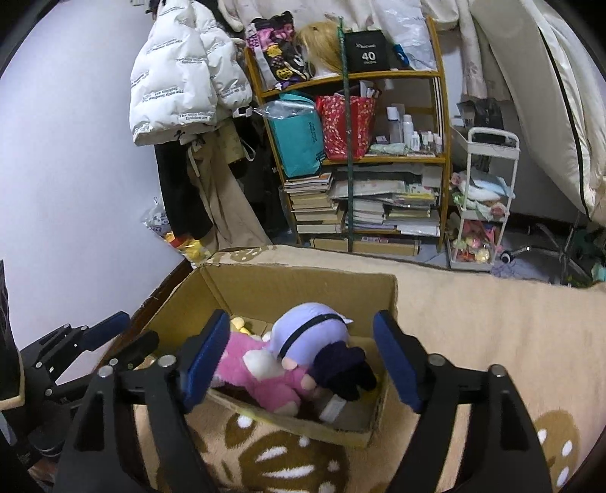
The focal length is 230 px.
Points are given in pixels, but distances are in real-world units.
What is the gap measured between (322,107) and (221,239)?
73.8cm

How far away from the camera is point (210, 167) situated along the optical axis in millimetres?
877

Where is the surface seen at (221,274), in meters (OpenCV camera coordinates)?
(-0.104, 0.029, 0.287)

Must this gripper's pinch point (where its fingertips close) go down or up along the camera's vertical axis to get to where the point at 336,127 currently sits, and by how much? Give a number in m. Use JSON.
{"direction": "up", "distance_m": 0.483}

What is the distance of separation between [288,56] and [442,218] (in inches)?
34.92

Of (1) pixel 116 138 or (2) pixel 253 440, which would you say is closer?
(2) pixel 253 440

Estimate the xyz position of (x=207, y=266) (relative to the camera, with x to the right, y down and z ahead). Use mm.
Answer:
(-124, 20, 289)

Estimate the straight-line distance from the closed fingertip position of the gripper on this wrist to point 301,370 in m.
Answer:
0.072

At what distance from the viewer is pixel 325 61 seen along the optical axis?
2.108 ft

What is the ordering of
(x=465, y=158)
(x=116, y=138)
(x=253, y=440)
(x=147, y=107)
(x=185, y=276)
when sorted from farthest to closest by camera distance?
1. (x=185, y=276)
2. (x=116, y=138)
3. (x=465, y=158)
4. (x=147, y=107)
5. (x=253, y=440)

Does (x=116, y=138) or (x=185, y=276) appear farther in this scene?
(x=185, y=276)

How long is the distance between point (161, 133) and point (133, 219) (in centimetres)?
53.7

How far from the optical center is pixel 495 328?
0.724 feet

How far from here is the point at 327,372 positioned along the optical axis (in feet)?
0.519

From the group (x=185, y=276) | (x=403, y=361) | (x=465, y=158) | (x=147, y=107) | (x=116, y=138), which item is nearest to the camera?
(x=403, y=361)

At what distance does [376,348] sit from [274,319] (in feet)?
0.448

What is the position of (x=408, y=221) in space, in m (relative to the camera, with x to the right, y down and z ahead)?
(0.459, -0.130, 0.923)

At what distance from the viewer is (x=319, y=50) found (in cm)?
61.1

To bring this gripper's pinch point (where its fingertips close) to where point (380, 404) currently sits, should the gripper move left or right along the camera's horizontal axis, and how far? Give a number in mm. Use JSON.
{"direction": "right", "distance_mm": 47}

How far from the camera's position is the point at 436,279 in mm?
324

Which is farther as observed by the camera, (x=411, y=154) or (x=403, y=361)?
(x=411, y=154)

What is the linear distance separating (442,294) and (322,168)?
741 mm

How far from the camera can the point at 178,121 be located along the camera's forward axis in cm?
53.4

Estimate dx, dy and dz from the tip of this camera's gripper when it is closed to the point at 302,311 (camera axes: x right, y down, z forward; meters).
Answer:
(0.000, 0.016, 0.072)

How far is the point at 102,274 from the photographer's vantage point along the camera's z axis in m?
0.781

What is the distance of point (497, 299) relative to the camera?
25.4 cm

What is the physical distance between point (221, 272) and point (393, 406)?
0.260 meters
